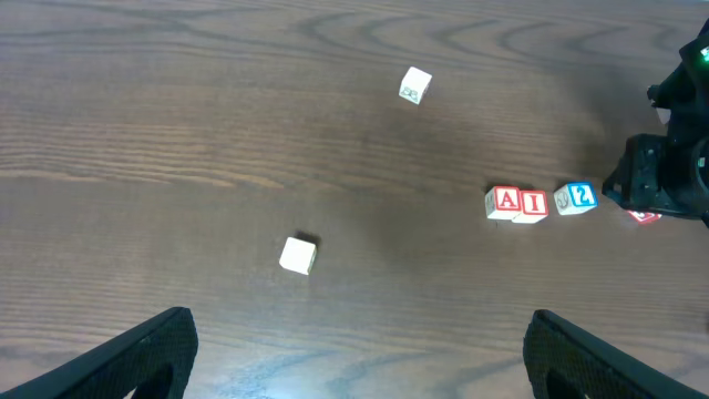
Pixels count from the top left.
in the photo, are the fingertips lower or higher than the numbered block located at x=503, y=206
lower

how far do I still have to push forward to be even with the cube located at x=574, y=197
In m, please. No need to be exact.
~0.30 meters

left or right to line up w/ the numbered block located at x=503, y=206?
right

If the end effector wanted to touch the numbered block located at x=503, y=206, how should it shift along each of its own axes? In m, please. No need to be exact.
0.16 meters right, 0.11 meters down, 0.29 meters forward

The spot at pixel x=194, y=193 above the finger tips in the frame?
yes

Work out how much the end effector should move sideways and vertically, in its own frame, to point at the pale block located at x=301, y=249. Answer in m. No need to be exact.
0.06 meters left, 0.14 meters down

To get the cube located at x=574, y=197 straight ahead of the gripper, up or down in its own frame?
down

